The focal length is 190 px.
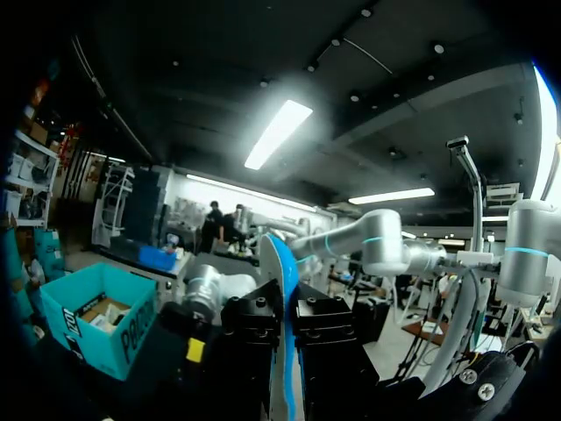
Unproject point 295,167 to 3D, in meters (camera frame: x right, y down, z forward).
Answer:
(0.210, -0.998, 3.752)

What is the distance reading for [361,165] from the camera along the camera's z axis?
3.373m

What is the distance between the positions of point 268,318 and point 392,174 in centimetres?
407.1

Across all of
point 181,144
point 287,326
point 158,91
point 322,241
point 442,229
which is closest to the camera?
point 287,326

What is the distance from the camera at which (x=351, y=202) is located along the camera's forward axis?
486.9cm

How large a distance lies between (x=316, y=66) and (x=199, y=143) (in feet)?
10.459

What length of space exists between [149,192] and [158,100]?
7.407 ft

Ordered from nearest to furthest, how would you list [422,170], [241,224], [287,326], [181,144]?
[287,326], [241,224], [422,170], [181,144]

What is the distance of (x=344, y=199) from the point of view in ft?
17.014

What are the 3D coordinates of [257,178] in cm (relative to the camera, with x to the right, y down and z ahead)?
(-76.3, -101.1, 487.2)

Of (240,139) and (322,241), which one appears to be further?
(240,139)

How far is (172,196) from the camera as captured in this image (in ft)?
14.237

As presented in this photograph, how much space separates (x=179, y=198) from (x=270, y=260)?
16.712 feet

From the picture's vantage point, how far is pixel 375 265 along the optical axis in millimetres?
436

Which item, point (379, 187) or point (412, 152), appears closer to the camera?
point (412, 152)

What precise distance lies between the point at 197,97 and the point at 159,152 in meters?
2.724

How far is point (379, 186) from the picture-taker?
4021 mm

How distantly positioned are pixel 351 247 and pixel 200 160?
4.915 metres

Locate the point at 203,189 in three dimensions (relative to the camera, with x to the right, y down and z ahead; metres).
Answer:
(-2.208, -0.732, 4.621)

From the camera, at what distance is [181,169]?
4395mm

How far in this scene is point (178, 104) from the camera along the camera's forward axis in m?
2.396

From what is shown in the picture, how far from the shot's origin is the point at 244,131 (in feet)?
10.045

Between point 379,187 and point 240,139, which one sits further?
point 379,187
